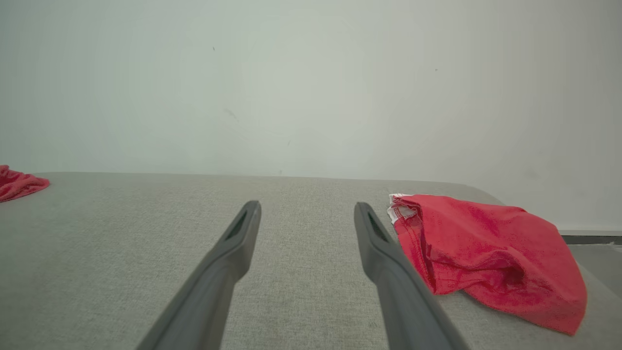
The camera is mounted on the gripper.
Of the spot at pixel [393, 104] and the spot at pixel [280, 270], nearest the camera position is the spot at pixel [280, 270].
The range from the camera to the spot at pixel [177, 213] is 31.9 cm.
In the depth comparison of the spot at pixel [565, 282] and the spot at pixel [374, 142], the closer one is the spot at pixel [565, 282].
From the viewpoint of this photo, the spot at pixel [244, 128] is 67.7 cm away.
A string stretched from the spot at pixel [244, 128] to the spot at pixel [374, 142] would measure 37.2 cm.
